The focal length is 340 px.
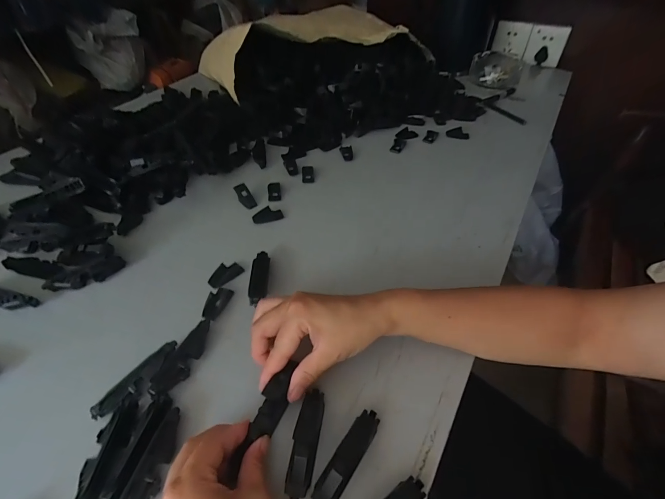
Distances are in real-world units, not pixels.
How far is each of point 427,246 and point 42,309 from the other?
0.449 metres

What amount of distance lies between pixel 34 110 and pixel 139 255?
5.201ft

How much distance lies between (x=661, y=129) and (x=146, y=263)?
3.544 ft

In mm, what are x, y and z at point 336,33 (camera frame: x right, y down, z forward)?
(8, -431, 673)

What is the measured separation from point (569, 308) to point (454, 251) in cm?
16.0

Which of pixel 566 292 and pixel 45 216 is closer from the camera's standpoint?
pixel 566 292

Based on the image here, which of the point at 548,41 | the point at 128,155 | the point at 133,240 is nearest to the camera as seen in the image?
the point at 133,240

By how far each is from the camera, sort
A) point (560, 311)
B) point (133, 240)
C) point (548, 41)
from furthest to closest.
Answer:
point (548, 41) > point (133, 240) > point (560, 311)

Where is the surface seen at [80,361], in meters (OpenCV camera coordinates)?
(-0.251, 0.111, 0.336)

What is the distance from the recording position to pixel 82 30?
4.903ft

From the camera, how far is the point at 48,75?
1.433 m

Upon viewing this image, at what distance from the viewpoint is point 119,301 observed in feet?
1.205

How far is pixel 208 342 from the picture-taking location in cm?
33.7

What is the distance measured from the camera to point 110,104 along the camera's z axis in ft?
5.354

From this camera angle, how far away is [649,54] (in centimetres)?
76.2

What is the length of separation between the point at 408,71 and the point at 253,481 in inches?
29.99

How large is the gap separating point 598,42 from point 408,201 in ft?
2.538

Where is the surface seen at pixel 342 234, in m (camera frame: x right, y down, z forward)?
(0.013, -0.020, 0.444)

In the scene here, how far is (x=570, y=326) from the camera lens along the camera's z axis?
11.29 inches

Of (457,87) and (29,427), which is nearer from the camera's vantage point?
(29,427)

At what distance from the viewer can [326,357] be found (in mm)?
284

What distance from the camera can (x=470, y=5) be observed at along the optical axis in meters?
0.841

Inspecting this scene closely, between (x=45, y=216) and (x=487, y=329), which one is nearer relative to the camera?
(x=487, y=329)
